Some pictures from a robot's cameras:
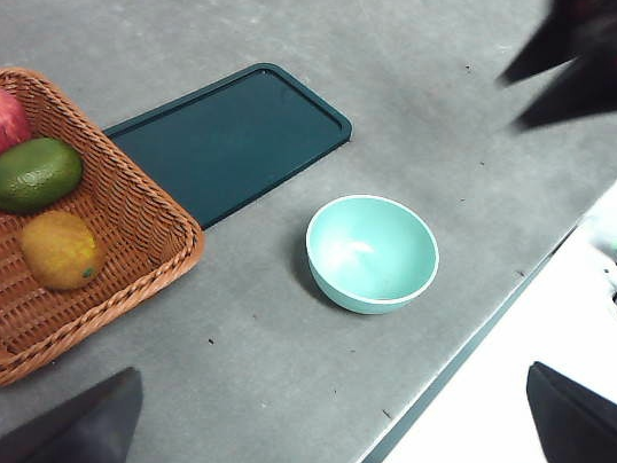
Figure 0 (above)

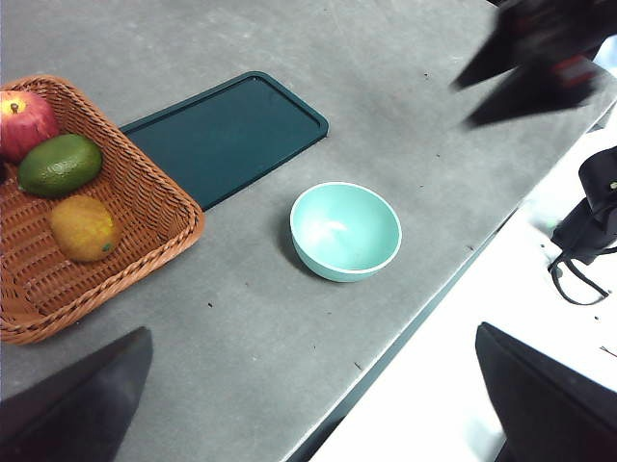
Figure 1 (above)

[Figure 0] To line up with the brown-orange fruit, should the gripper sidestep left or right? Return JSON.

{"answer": "left"}

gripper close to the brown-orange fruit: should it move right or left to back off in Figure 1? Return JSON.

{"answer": "right"}

